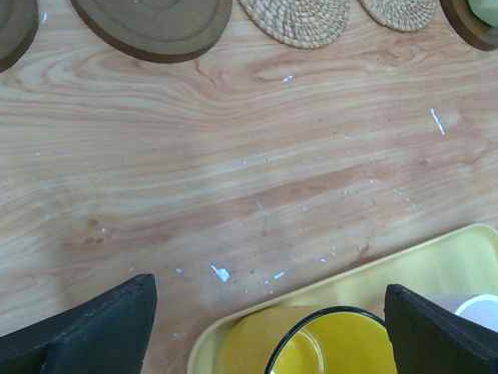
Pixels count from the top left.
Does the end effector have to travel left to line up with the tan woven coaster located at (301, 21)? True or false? false
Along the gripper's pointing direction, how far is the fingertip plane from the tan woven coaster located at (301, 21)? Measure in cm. 24.9
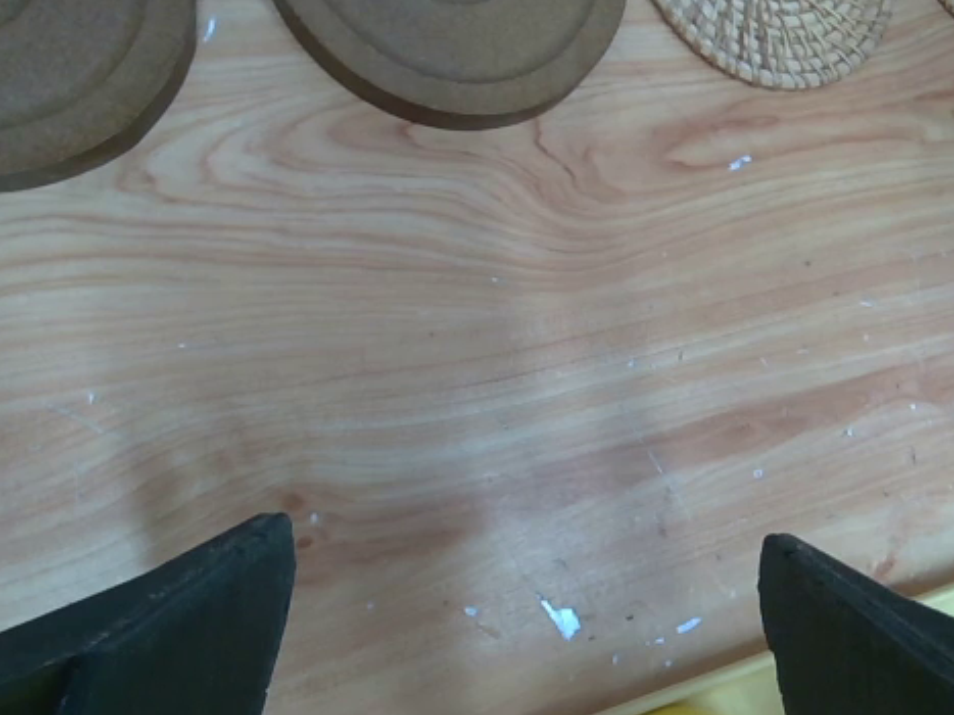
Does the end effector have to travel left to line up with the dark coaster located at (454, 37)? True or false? true
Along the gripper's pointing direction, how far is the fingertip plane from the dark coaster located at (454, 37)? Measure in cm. 15.1
